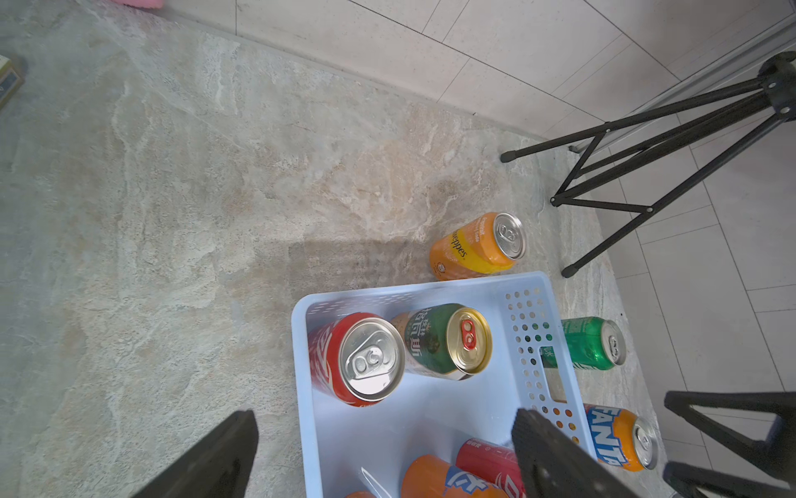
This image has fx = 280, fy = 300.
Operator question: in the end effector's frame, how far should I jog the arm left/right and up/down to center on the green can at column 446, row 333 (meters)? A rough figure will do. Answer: Shift 0.05 m right and 0.07 m down.
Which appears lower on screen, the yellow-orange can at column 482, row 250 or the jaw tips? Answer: The jaw tips are lower in the picture.
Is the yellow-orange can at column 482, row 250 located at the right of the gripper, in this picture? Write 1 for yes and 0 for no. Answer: 1
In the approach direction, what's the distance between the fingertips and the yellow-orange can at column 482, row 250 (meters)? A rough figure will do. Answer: Estimated 0.21 m.
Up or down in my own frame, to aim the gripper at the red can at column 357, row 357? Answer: Go down.
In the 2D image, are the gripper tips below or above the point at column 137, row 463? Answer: In the 2D image, the gripper tips are above the point at column 137, row 463.
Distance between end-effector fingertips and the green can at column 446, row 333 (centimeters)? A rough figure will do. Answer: I'd put it at 15 cm.
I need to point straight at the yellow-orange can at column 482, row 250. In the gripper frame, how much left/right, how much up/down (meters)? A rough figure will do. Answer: You'd move 0.10 m right and 0.04 m down.
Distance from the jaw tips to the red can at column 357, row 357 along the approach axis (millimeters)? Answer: 81 mm forward.
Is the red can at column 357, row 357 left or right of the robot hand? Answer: My answer: left.
